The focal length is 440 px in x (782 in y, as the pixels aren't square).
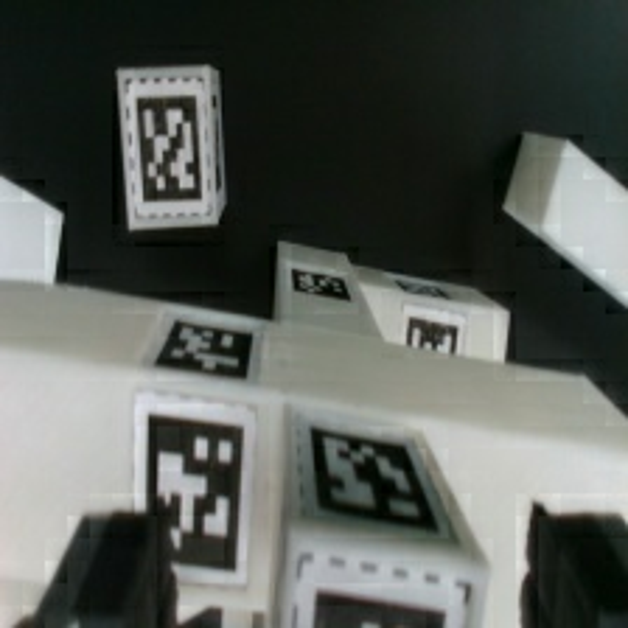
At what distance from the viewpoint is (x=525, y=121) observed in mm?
197

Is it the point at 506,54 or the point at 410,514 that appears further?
the point at 506,54

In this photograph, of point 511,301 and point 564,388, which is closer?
point 564,388

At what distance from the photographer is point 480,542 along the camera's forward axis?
0.102 meters

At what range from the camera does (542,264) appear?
207 millimetres

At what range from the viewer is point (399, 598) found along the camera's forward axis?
0.066 m

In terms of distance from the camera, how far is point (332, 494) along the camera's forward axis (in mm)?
72

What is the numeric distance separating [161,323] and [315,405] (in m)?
0.042

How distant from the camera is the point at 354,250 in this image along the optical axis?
19.7cm

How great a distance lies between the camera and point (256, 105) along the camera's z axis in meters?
0.184

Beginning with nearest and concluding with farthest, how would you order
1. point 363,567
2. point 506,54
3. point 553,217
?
point 363,567
point 553,217
point 506,54

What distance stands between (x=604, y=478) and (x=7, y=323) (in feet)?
0.446

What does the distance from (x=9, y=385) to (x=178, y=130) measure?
7.8 centimetres

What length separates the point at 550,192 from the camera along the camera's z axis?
0.558ft

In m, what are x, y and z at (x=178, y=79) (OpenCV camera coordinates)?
(-0.048, -0.044, 0.151)

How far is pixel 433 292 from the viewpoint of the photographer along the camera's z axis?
0.604 feet

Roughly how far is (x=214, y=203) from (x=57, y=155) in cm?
7.4

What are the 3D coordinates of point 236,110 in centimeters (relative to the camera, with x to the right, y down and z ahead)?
(-3.4, -4.6, 18.4)

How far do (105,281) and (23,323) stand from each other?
0.094 meters

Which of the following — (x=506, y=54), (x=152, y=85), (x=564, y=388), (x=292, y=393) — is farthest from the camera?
(x=506, y=54)

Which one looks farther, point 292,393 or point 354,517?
point 292,393

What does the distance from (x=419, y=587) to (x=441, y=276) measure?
147mm

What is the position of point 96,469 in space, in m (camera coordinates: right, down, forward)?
(-0.047, 0.019, 0.094)
